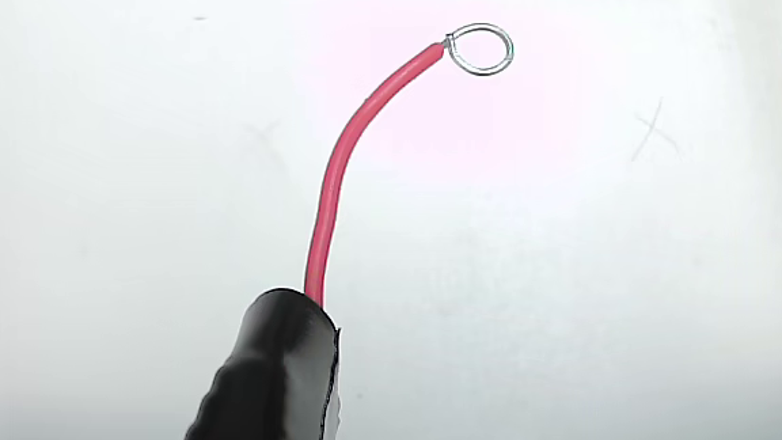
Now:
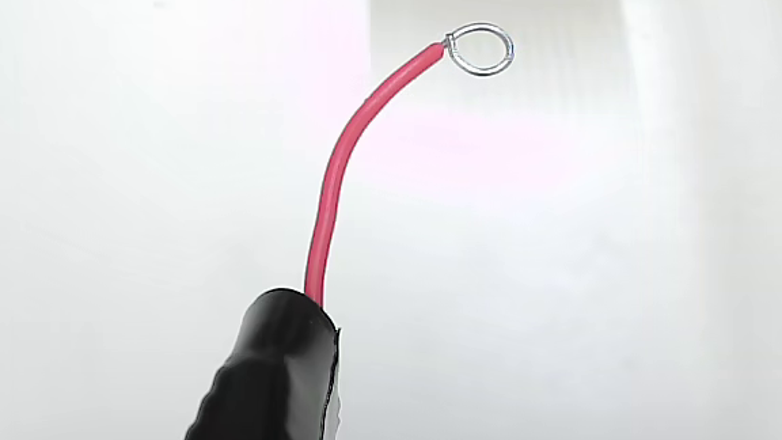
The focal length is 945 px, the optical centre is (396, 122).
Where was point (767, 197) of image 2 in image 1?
out of view
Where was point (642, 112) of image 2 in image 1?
out of view
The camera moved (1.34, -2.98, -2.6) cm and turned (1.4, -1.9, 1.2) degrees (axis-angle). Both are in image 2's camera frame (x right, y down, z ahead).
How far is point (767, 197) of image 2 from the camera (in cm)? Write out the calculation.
Match in image 1: out of view, so can't triangulate
Depth: about 27.8 cm
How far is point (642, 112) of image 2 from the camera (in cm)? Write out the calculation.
Match in image 1: out of view, so can't triangulate
Depth: about 29.5 cm
